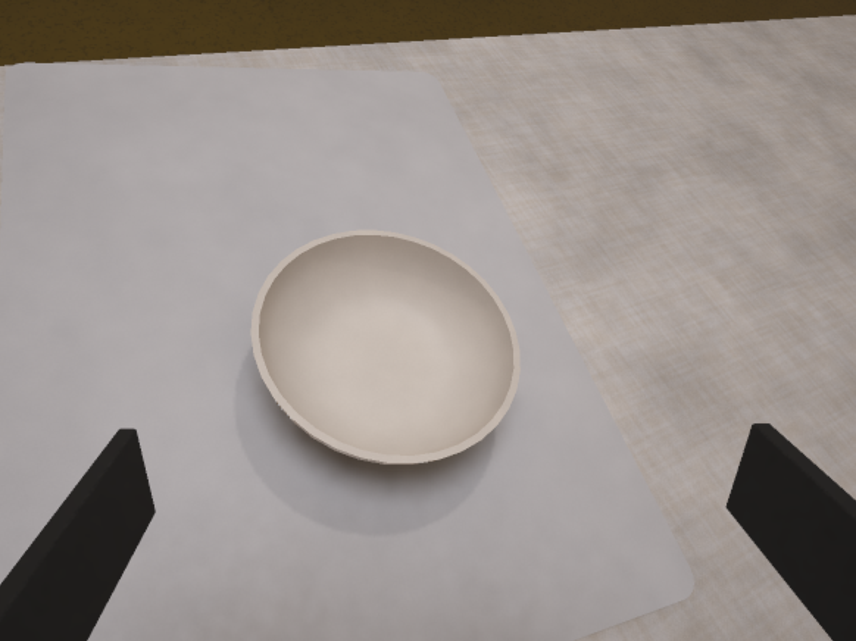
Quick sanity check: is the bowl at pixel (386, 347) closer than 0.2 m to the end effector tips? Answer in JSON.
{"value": true}
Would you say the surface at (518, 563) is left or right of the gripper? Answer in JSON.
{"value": "right"}
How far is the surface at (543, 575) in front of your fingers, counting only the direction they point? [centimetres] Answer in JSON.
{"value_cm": 8.3}
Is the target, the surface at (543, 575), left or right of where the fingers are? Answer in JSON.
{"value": "right"}
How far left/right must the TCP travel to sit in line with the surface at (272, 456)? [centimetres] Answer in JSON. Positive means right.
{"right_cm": -5.6}
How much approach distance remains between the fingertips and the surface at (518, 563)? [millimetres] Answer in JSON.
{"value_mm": 85}
